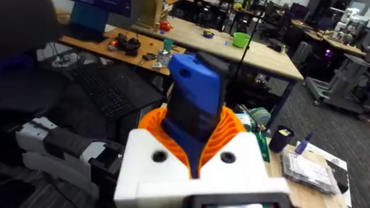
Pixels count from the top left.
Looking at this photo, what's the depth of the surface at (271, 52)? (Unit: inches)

approximately 106.5 in

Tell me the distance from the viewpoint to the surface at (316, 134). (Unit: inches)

approximately 108.6 in

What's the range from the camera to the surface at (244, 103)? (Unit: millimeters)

approximately 2400 mm

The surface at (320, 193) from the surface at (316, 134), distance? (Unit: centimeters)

approximately 234.0 cm

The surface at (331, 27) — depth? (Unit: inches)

approximately 211.5 in

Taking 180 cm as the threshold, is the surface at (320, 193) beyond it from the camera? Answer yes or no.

no

